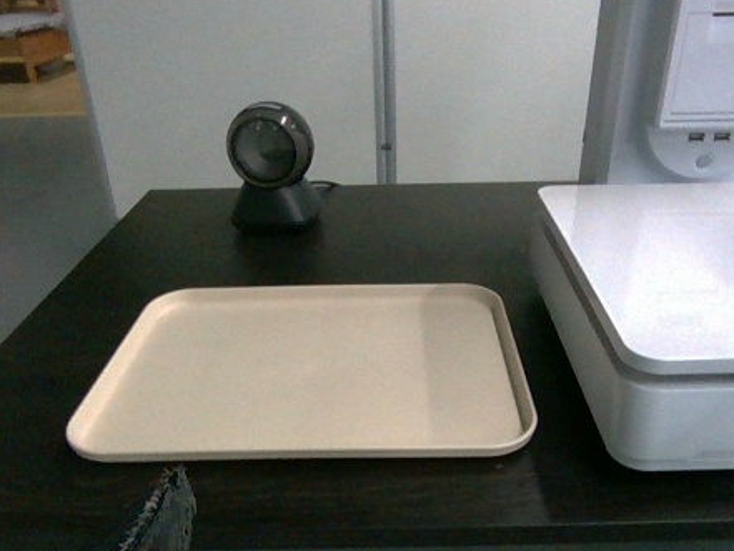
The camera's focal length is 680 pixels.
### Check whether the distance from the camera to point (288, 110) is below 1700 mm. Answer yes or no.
Yes

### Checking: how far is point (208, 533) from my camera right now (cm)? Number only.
36.7

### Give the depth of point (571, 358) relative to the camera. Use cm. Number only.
45.0

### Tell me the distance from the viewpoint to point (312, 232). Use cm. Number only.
75.2

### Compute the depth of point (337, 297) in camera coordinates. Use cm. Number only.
59.6

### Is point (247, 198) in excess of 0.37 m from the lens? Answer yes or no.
Yes

